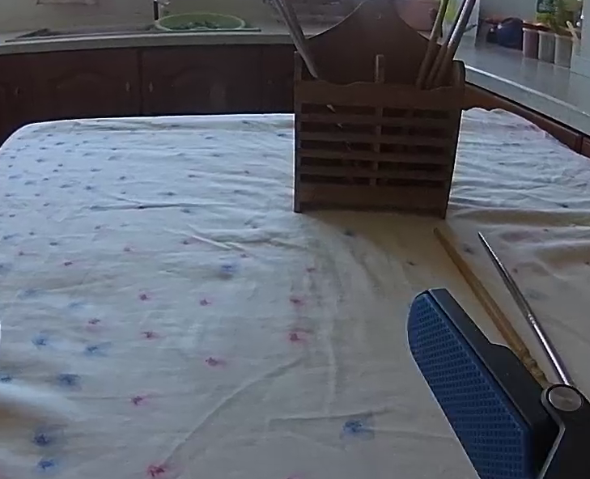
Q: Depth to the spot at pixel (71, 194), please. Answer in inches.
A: 17.4
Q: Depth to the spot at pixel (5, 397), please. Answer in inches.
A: 8.5
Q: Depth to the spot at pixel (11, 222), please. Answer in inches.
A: 15.0
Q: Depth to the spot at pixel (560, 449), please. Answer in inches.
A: 2.5
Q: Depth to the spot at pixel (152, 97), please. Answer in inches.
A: 54.7
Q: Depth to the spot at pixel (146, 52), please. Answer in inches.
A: 52.0
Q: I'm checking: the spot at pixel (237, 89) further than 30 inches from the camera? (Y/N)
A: Y
